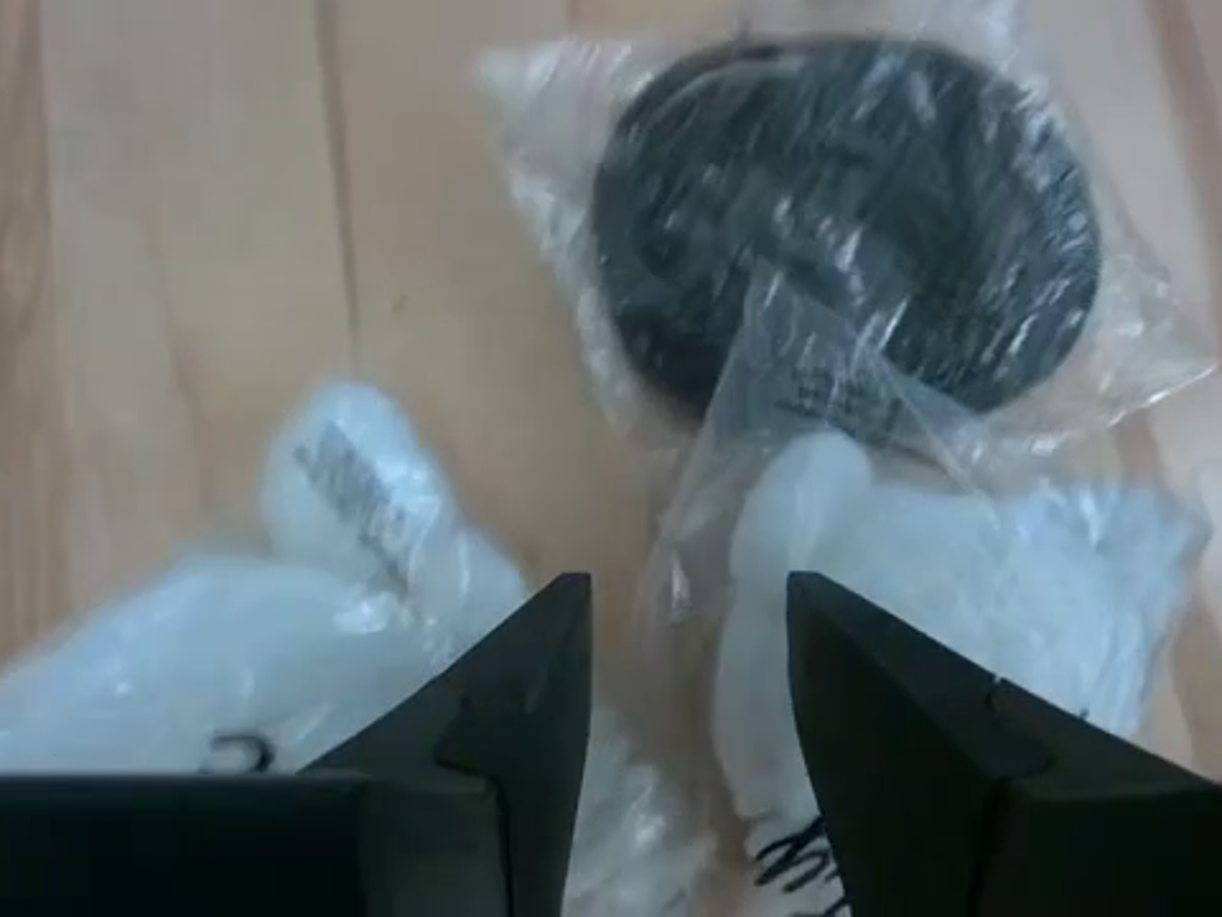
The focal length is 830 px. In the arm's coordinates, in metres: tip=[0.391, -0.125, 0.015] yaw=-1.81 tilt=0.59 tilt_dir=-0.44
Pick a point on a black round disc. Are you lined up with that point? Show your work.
Black round disc: pixel (843, 166)
Going straight down, the gripper lands at: (678, 617)
Offset right in the image ≈ 0.029 m
Offset up in the image ≈ 0.076 m
Image right, in the arm's axes = (cos(yaw), sin(yaw)) = (cos(-1.81), sin(-1.81)) = (-0.237, -0.972)
Image up, in the arm's axes = (-sin(yaw), cos(yaw)) = (0.972, -0.237)
Move = offset right * image right + offset up * image up = 0.029 * (-0.237, -0.972) + 0.076 * (0.972, -0.237) = (0.067, -0.046) m
Target = tip + move = (0.391, -0.125) + (0.067, -0.046) = (0.458, -0.171) m
Distance to move = sqrt(0.067^2 + (-0.046)^2) = 0.081 m
Lined up (within 0.02 m)? 0.081 >= 0.02, so no
